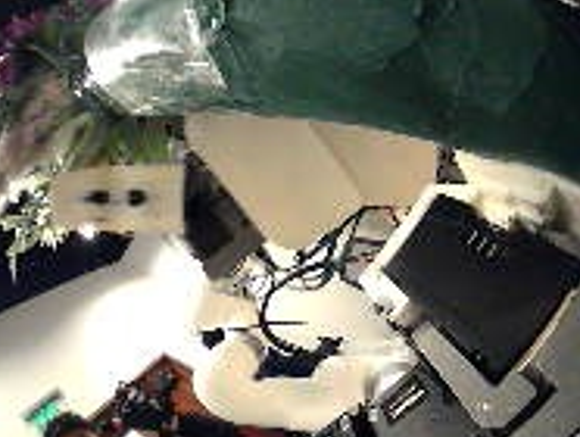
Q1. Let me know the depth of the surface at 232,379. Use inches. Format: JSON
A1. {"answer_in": 12.2}

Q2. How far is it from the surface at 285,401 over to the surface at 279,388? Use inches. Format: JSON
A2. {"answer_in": 0.9}

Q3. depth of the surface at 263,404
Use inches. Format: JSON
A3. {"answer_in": 11.8}

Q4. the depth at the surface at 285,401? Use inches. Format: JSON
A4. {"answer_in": 12.0}

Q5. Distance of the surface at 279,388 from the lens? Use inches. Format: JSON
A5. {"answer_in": 12.5}

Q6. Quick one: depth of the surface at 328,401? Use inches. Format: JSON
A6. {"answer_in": 12.1}

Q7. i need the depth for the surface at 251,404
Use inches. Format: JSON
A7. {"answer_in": 11.7}

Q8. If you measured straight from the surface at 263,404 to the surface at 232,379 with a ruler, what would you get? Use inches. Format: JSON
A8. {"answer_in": 2.6}

